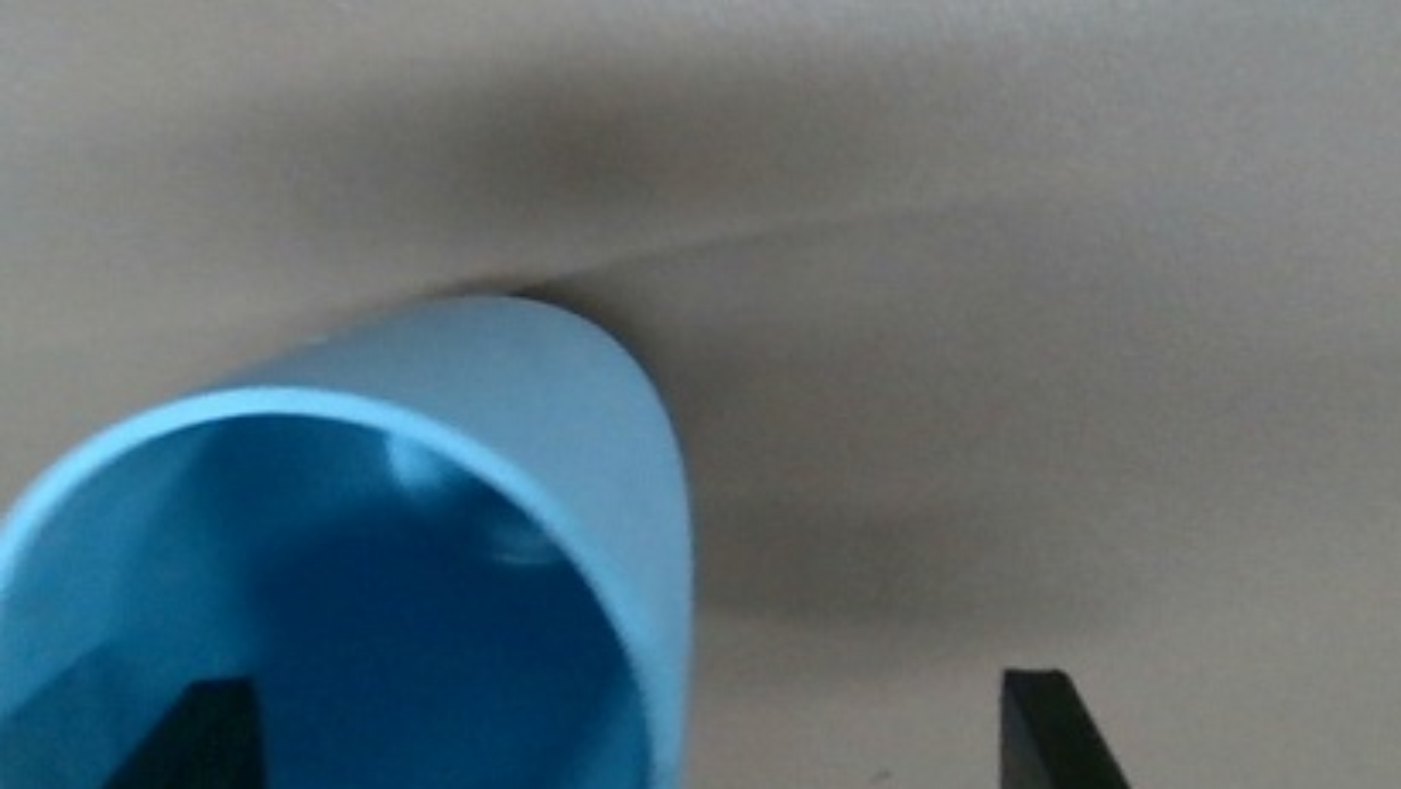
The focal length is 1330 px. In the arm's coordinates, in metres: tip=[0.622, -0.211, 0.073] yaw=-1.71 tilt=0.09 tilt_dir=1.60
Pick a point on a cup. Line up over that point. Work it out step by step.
Cup: pixel (418, 524)
Spot straight below the gripper: (693, 493)
Offset right in the image ≈ -0.051 m
Offset up in the image ≈ -0.006 m
Image right, in the arm's axes = (cos(yaw), sin(yaw)) = (cos(-1.71), sin(-1.71)) = (-0.139, -0.990)
Image up, in the arm's axes = (-sin(yaw), cos(yaw)) = (0.990, -0.139)
Move = offset right × image right + offset up × image up = -0.051 × (-0.139, -0.990) + (-0.006) × (0.990, -0.139) = (0.001, 0.051) m
New position = tip + move = (0.622, -0.211) + (0.001, 0.051) = (0.623, -0.160) m
Length of the move = √(0.001² + 0.051²) = 0.051 m
Already lined up (within 0.02 m)? 0.051 ≥ 0.02, so no
